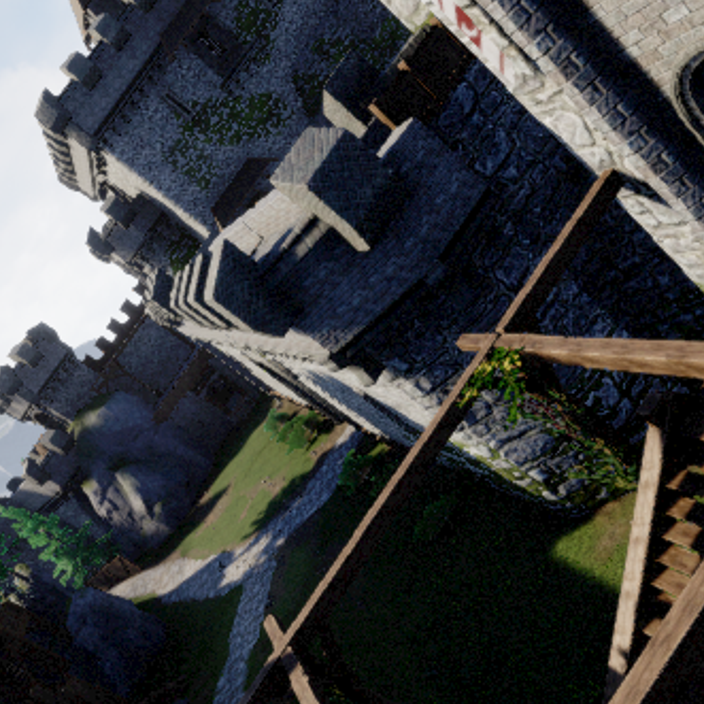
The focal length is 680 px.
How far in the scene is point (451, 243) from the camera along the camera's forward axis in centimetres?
1457

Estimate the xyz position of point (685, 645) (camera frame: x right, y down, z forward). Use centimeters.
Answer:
(270, 241, 554)

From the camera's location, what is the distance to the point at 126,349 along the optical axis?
195 ft

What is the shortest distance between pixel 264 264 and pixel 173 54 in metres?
35.7

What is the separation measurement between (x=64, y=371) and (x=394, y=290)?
4783 centimetres

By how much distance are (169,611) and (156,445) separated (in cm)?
1576

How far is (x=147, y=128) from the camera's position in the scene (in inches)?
1783

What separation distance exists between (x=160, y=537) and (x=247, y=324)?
41261 mm

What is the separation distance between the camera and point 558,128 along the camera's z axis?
1195 centimetres

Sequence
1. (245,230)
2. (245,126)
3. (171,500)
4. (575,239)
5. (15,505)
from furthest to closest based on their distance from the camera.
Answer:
(15,505) → (171,500) → (245,126) → (245,230) → (575,239)

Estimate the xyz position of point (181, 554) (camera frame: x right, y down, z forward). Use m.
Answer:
(-11.73, 13.89, 44.58)

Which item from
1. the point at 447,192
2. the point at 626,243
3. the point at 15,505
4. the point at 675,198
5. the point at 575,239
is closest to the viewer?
the point at 675,198

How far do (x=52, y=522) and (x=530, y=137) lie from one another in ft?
153

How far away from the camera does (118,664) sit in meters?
34.1

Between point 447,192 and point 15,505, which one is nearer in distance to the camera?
point 447,192

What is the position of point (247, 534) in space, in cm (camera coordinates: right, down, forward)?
(-610, 1062, 3795)

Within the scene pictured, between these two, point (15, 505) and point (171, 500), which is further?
point (15, 505)

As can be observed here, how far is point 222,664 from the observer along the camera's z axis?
27813 millimetres

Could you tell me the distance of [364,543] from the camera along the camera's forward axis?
1076 cm

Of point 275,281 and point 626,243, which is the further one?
point 626,243

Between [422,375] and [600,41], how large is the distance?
8.48 meters

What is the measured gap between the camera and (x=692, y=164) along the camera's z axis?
412 inches

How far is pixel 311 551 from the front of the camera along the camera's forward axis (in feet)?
96.8
